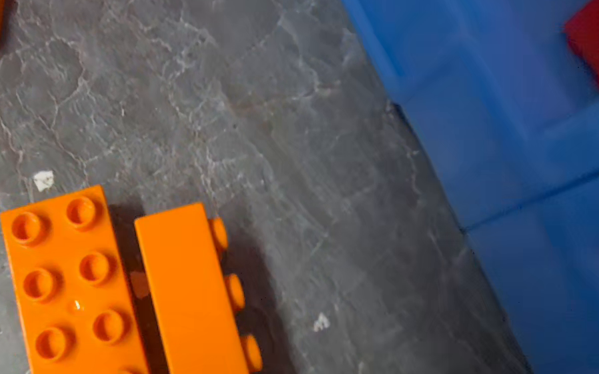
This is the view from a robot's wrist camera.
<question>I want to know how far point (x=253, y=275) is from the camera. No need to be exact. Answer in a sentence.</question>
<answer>Relative to the camera, point (x=253, y=275) sits at a depth of 15 centimeters.</answer>
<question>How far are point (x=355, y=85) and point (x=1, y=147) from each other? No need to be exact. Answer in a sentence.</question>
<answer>distance from point (x=355, y=85) to point (x=1, y=147) is roughly 13 centimeters</answer>
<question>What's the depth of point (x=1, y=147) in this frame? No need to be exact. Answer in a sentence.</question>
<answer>From where the picture was taken, point (x=1, y=147) is about 14 centimeters away.</answer>
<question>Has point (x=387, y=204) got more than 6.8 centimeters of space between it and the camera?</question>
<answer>yes</answer>
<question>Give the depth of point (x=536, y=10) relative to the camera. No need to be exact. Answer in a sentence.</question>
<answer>Point (x=536, y=10) sits 21 centimeters from the camera.</answer>
